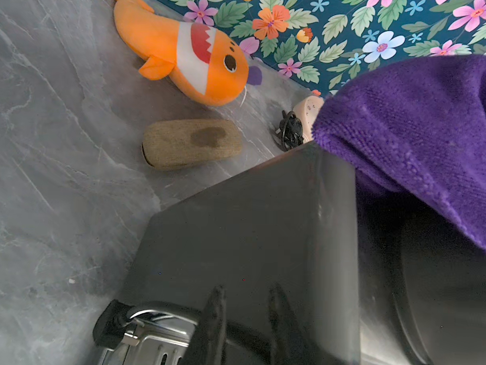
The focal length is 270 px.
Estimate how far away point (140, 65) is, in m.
0.396
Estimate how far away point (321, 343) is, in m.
0.093
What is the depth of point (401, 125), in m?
0.111
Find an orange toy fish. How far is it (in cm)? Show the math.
Position in the image: (186, 51)
Opposite edges: (116, 26), (246, 82)
Apparent size = √((246 − 116)² + (82 − 26)²) = 142 px
Real size ≈ 19.1 cm
Distance from the camera = focal length × real size / apparent size = 270 × 19.1 / 142 = 36.3 cm
